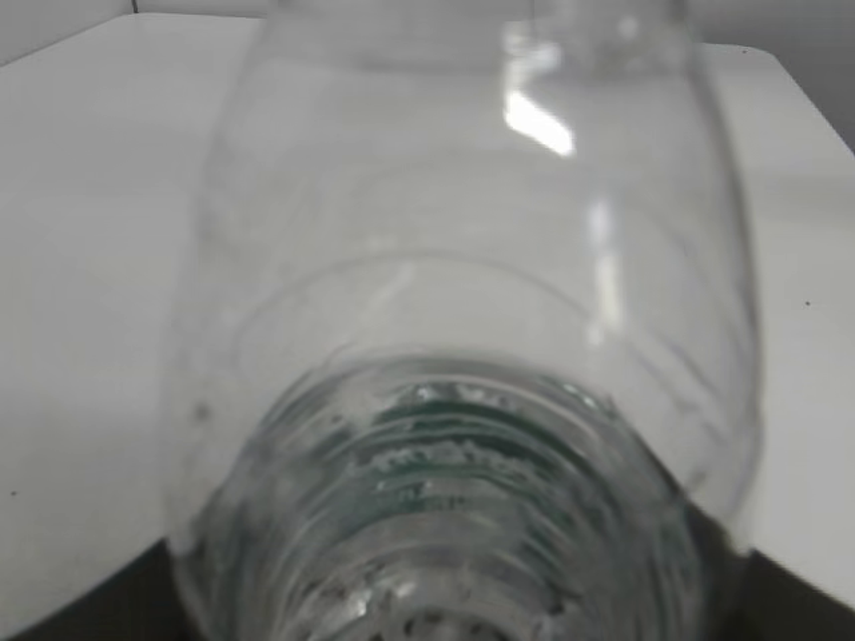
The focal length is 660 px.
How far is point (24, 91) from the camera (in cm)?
45.3
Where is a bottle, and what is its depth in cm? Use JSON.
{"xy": [452, 266], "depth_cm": 27.1}
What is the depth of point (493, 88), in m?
0.43
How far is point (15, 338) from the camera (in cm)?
24.3
